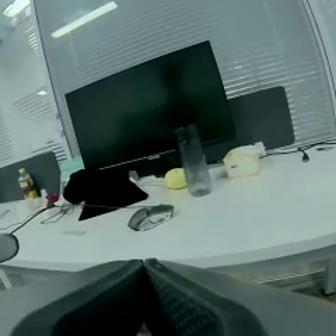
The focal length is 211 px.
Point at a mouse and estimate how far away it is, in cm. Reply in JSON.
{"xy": [149, 215], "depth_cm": 47.1}
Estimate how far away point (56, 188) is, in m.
1.11
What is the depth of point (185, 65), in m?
0.71
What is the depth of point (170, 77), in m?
0.73
